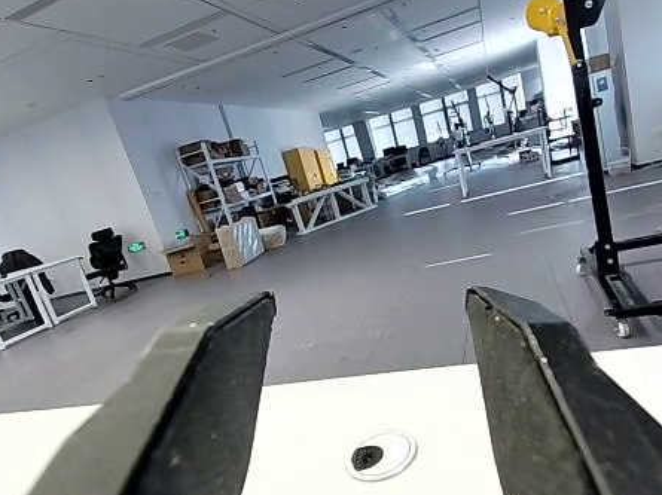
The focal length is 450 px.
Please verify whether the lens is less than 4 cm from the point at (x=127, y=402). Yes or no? No
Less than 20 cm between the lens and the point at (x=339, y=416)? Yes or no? No
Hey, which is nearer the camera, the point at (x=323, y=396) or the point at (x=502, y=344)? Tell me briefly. That would be the point at (x=502, y=344).
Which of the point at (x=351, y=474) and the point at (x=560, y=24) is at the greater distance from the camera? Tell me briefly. Looks like the point at (x=560, y=24).
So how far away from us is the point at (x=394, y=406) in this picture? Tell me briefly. That's 41 cm.
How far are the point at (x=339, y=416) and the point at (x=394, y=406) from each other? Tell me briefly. It's about 5 cm.
